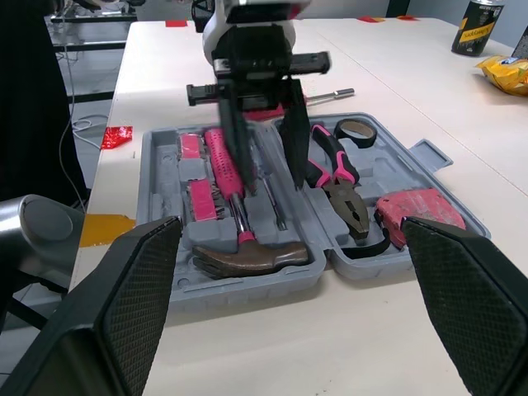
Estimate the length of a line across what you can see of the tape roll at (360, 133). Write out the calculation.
True span ≈ 4.3 cm
Edges: (337, 124), (375, 140)
Span in pixels = √((375 − 337)² + (140 − 124)²) = 41 px
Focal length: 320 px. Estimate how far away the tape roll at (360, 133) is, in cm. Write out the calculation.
Distance = focal length × true span ÷ span in pixels = 320 × 4.3 ÷ 41 = 33.6 cm
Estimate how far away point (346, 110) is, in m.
0.412
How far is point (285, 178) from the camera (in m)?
0.272
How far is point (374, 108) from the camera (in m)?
0.424
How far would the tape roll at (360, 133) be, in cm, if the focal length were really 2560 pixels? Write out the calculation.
Distance = focal length × true span ÷ span in pixels = 2560 × 4.3 ÷ 41 = 268.5 cm
